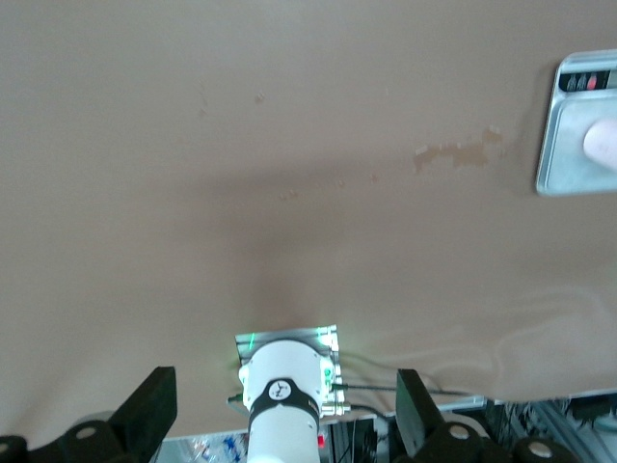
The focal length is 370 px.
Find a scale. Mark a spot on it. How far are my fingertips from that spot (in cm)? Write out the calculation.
Where the fingertips would meet: at (288, 377), depth ≈ 16.4 cm
Scale: at (583, 101), depth ≈ 52.7 cm
Forward = object depth − fingertip depth = 52.7 − 16.4 = 36.3 cm
Right of the fingertips ≈ 39.8 cm
Down from the fingertips ≈ -25.3 cm
Total distance = √(forward² + right² + down²) = √(36.3² + 39.8² + (-25.3)²) = 59.5 cm
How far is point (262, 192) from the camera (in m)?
0.599
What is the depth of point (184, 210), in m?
0.606
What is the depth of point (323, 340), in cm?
72.9
